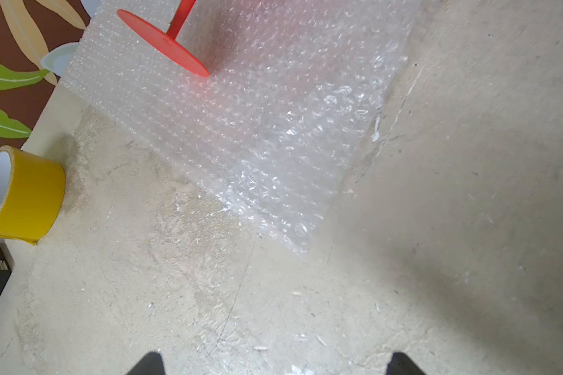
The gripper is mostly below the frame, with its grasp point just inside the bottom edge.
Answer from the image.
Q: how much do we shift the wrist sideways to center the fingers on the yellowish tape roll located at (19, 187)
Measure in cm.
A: left 25.3 centimeters
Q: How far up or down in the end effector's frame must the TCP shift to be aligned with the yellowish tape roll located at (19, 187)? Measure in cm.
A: down 3.9 centimeters
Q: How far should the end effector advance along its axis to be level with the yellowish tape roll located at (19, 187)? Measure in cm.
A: approximately 20.9 centimeters
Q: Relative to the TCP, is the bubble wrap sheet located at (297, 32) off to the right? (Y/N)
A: Y
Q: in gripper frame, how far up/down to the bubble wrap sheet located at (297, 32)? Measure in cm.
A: up 8.8 centimeters
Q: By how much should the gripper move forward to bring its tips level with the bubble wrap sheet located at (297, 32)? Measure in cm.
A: approximately 19.2 centimeters
